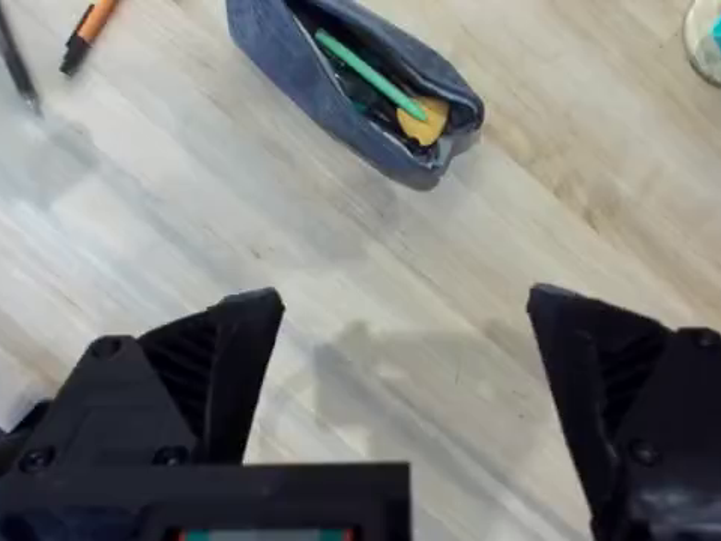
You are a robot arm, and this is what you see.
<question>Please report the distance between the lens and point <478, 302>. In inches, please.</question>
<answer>18.6</answer>
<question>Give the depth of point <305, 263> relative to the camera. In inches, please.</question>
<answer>18.8</answer>
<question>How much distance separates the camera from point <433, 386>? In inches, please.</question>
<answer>18.5</answer>
